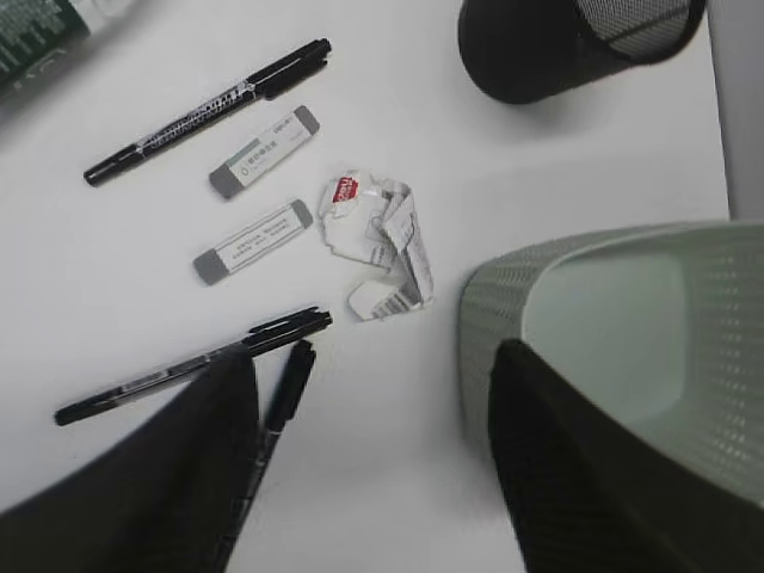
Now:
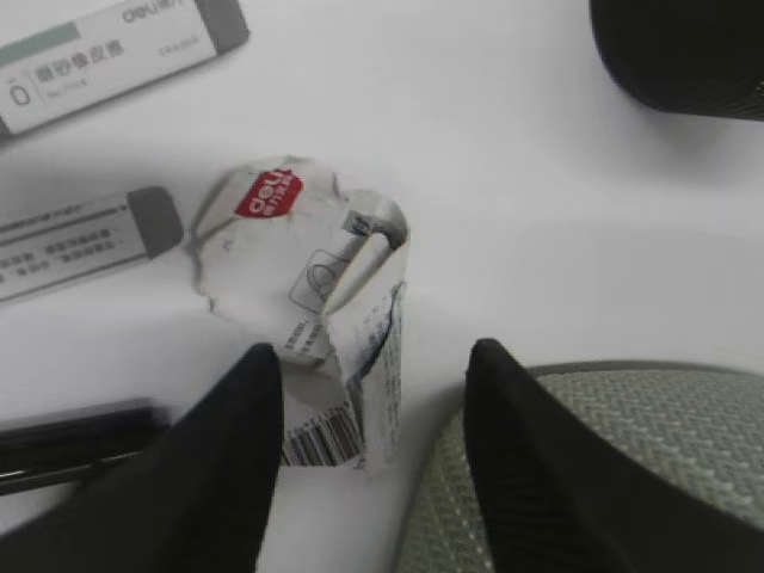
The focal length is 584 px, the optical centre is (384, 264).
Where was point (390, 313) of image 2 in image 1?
[412, 224]
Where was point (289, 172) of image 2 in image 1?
[350, 178]
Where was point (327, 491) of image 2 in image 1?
[412, 339]
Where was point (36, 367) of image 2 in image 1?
[266, 292]
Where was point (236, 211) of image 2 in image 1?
[333, 201]
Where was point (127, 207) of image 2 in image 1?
[290, 207]
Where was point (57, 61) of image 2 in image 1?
[254, 154]
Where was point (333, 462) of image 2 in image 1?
[408, 308]
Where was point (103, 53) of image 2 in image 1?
[270, 147]
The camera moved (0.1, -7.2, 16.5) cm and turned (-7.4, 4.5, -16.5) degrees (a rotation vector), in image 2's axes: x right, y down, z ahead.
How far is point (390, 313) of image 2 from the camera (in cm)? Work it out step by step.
Same point in image 1: (412, 224)
Lens distortion: small
Without the rotation = (412, 224) rotated by (7.4, -4.5, 16.5) degrees = (388, 151)
Parallax in y = 151 − 313 = -162 px
Pixels from centre = 151 − 264 = -113 px
Depth = (focal length × move down − pixels from centre × move ahead) / parallax = (584 × (-7.2) − (-113) × 16.5) / (-162) = (-4204.8 − (-1864.5)) / (-162) = -2340.3 / (-162) = 14.4 cm
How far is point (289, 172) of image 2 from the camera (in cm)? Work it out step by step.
Same point in image 1: (350, 178)
Lens distortion: small
Without the rotation = (350, 178) rotated by (7.4, -4.5, 16.5) degrees = (340, 86)
Parallax in y = 86 − 172 = -86 px
Pixels from centre = 86 − 264 = -178 px
Depth = (focal length × move down − pixels from centre × move ahead) / parallax = (584 × (-7.2) − (-178) × 16.5) / (-86) = (-4204.8 − (-2937)) / (-86) = -1267.8 / (-86) = 14.7 cm
